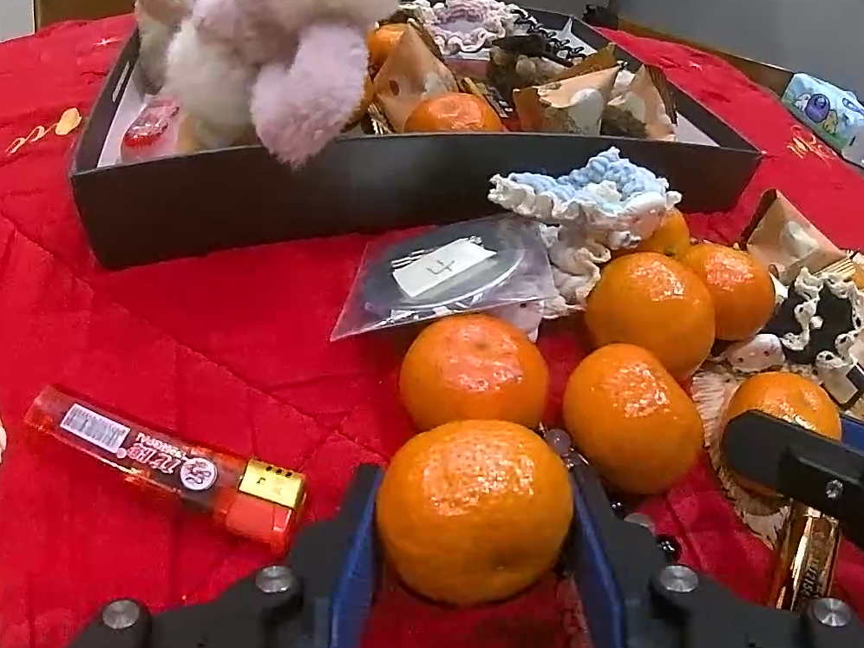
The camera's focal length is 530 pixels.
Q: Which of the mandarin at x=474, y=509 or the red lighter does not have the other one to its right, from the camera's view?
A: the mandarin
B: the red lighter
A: A
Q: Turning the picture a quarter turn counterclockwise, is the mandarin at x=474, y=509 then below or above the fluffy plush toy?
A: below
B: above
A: B
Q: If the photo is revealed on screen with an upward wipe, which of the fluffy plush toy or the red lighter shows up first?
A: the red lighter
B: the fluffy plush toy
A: A
